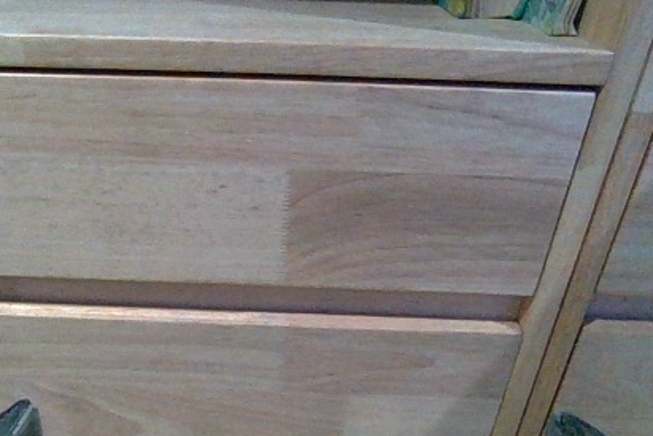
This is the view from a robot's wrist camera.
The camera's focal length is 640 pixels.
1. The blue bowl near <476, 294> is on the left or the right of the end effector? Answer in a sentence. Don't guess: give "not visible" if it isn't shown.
not visible
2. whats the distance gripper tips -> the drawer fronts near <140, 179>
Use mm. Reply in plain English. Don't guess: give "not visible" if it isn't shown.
Distance from the fingertips to the drawer fronts near <140, 179>: 298 mm.
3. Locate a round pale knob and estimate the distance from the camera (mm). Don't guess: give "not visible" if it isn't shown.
not visible
